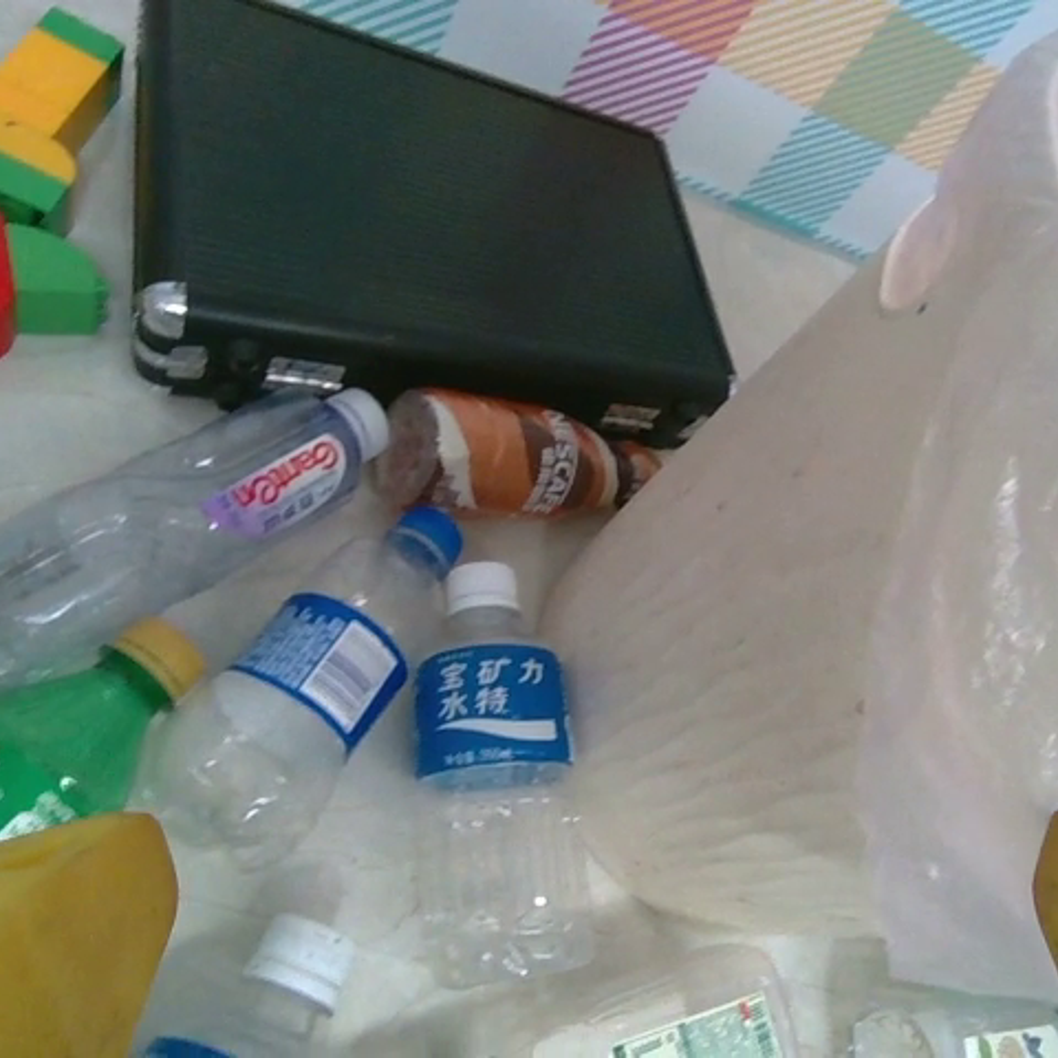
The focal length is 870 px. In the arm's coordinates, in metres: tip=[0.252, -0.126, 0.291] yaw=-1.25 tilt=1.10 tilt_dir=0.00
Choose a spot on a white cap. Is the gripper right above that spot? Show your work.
White cap: at (303, 957)
Spot straight below the gripper: (186, 1000)
Gap right in the picture ≈ 0.026 m
Gap up in the picture ≈ 0.010 m
Picture right, in the arm's axes = (cos(yaw), sin(yaw)) = (cos(-1.25), sin(-1.25)) = (0.315, -0.949)
Picture up, in the arm's axes = (-sin(yaw), cos(yaw)) = (0.949, 0.315)
Move = gap right · picture right + gap up · picture up = 0.026 · (0.315, -0.949) + 0.010 · (0.949, 0.315) = (0.018, -0.022) m
New position = tip + move = (0.252, -0.126) + (0.018, -0.022) = (0.270, -0.148) m
Length of the move = √(0.018² + (-0.022)²) = 0.028 m
Lined up (within 0.02 m)? 0.028 ≥ 0.02, so no
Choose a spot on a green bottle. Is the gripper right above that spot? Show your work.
Green bottle: at (42, 754)
Spot straight below the gripper: (186, 1000)
Gap right in the picture ≈ -0.062 m
Gap up in the picture ≈ 0.060 m
Picture right, in the arm's axes = (cos(yaw), sin(yaw)) = (cos(-1.25), sin(-1.25)) = (0.315, -0.949)
Picture up, in the arm's axes = (-sin(yaw), cos(yaw)) = (0.949, 0.315)
Move = gap right · picture right + gap up · picture up = -0.062 · (0.315, -0.949) + 0.060 · (0.949, 0.315) = (0.037, 0.078) m
New position = tip + move = (0.252, -0.126) + (0.037, 0.078) = (0.289, -0.048) m
Length of the move = √(0.037² + 0.078²) = 0.086 m
Lined up (within 0.02 m)? 0.086 ≥ 0.02, so no
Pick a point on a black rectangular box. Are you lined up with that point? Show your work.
Black rectangular box: at (380, 219)
Spot straight below the gripper: (186, 1000)
Gap right in the picture ≈ 0.000 m
Gap up in the picture ≈ 0.311 m
Picture right, in the arm's axes = (cos(yaw), sin(yaw)) = (cos(-1.25), sin(-1.25)) = (0.315, -0.949)
Picture up, in the arm's axes = (-sin(yaw), cos(yaw)) = (0.949, 0.315)
Move = gap right · picture right + gap up · picture up = 0.000 · (0.315, -0.949) + 0.311 · (0.949, 0.315) = (0.295, 0.098) m
New position = tip + move = (0.252, -0.126) + (0.295, 0.098) = (0.547, -0.028) m
Length of the move = √(0.295² + 0.098²) = 0.311 m
Lined up (within 0.02 m)? 0.311 ≥ 0.02, so no
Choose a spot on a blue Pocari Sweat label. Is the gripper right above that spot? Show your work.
Blue Pocari Sweat label: at (322, 651)
Spot straight below the gripper: (186, 1000)
Gap right in the picture ≈ 0.012 m
Gap up in the picture ≈ 0.108 m
Picture right, in the arm's axes = (cos(yaw), sin(yaw)) = (cos(-1.25), sin(-1.25)) = (0.315, -0.949)
Picture up, in the arm's axes = (-sin(yaw), cos(yaw)) = (0.949, 0.315)
Move = gap right · picture right + gap up · picture up = 0.012 · (0.315, -0.949) + 0.108 · (0.949, 0.315) = (0.106, 0.023) m
New position = tip + move = (0.252, -0.126) + (0.106, 0.023) = (0.358, -0.103) m
Length of the move = √(0.106² + 0.023²) = 0.108 m
Lined up (within 0.02 m)? 0.108 ≥ 0.02, so no
